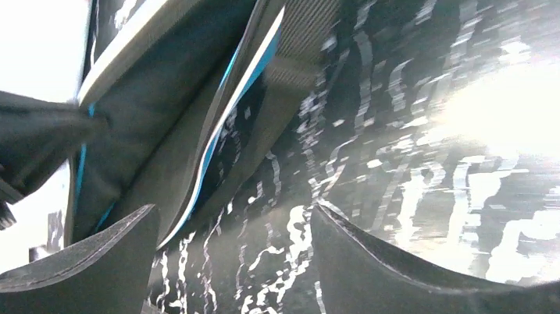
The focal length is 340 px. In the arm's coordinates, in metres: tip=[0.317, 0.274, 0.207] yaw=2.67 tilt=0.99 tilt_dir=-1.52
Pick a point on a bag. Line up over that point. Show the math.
Bag: pixel (165, 111)
Going straight down, the gripper lands at: (364, 183)
Offset right in the picture ≈ -0.143 m
Offset up in the picture ≈ 0.063 m
Picture right, in the arm's axes = (cos(yaw), sin(yaw)) = (cos(2.67), sin(2.67)) = (-0.891, 0.454)
Picture up, in the arm's axes = (-sin(yaw), cos(yaw)) = (-0.454, -0.891)
Move = offset right × picture right + offset up × picture up = -0.143 × (-0.891, 0.454) + 0.063 × (-0.454, -0.891) = (0.099, -0.121) m
New position = tip + move = (0.317, 0.274) + (0.099, -0.121) = (0.416, 0.153) m
Length of the move = √(0.099² + (-0.121)²) = 0.156 m
Lined up to begin with (within 0.02 m)? 0.156 ≥ 0.02, so no
